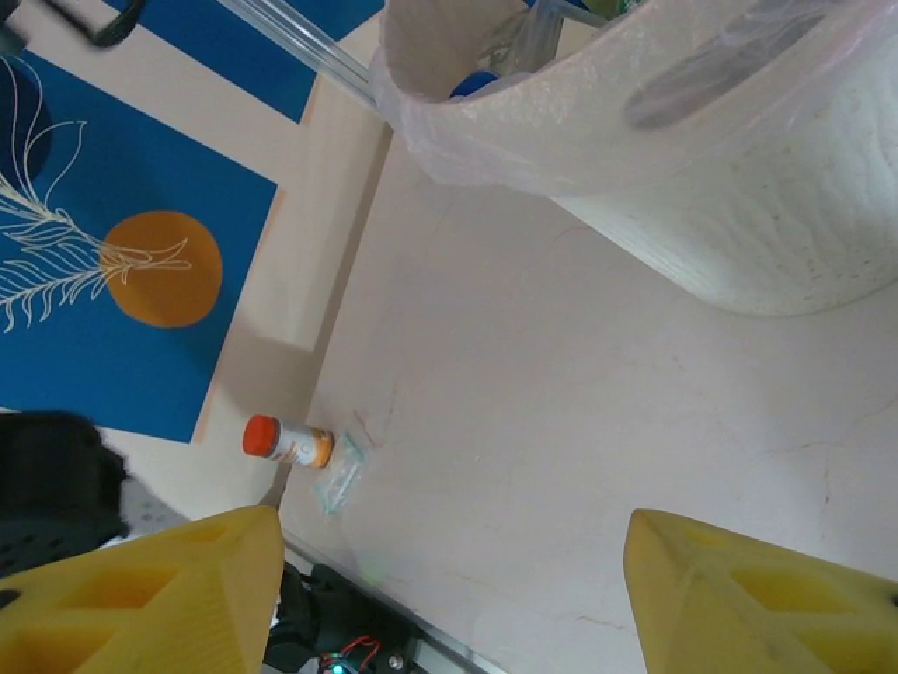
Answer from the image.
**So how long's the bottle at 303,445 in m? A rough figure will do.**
0.12 meters

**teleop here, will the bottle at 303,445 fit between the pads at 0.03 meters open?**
nope

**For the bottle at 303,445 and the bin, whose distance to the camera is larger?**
the bottle

